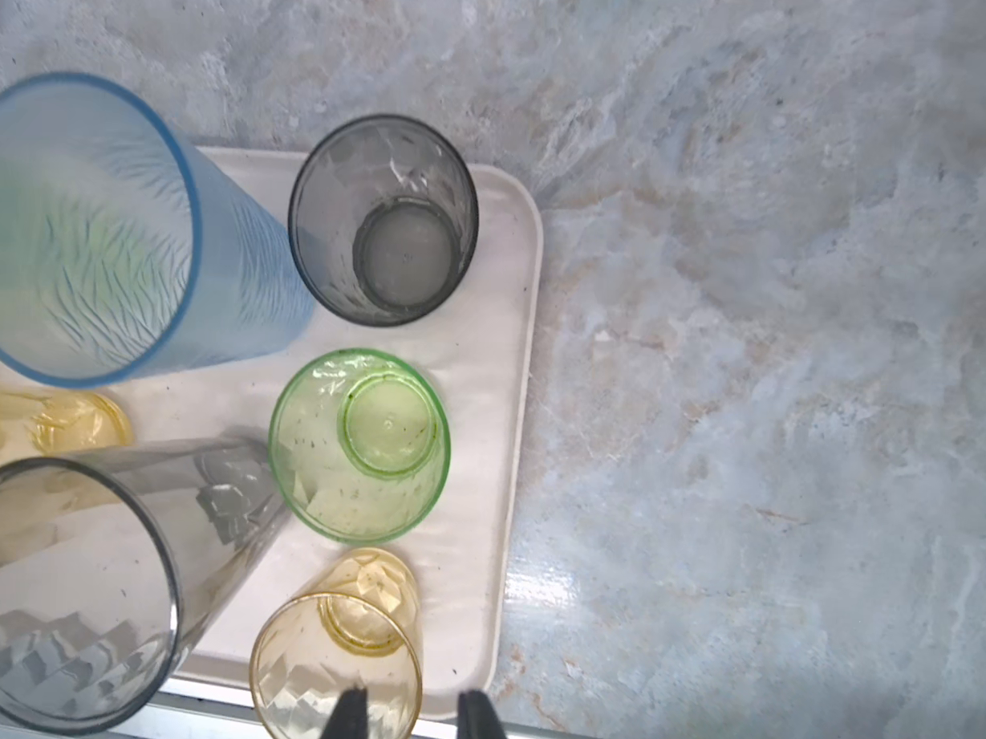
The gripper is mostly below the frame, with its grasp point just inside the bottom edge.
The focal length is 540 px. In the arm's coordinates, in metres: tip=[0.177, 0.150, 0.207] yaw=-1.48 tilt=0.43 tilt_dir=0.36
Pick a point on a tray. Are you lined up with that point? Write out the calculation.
Tray: pixel (465, 347)
Going straight down, the gripper lands at: (465, 493)
Error right in the picture ≈ 0.000 m
Error up in the picture ≈ 0.073 m
Picture right, in the arm's axes = (cos(yaw), sin(yaw)) = (cos(-1.48), sin(-1.48)) = (0.091, -0.996)
Picture up, in the arm's axes = (-sin(yaw), cos(yaw)) = (0.996, 0.091)
Move = error right * picture right + error up * picture up = 0.000 * (0.091, -0.996) + 0.073 * (0.996, 0.091) = (0.073, 0.007) m
Target = tip + move = (0.177, 0.150) + (0.073, 0.007) = (0.250, 0.157) m
Length of the move = sqrt(0.073^2 + 0.007^2) = 0.073 m
Lined up (within 0.02 m)? 0.073 >= 0.02, so no
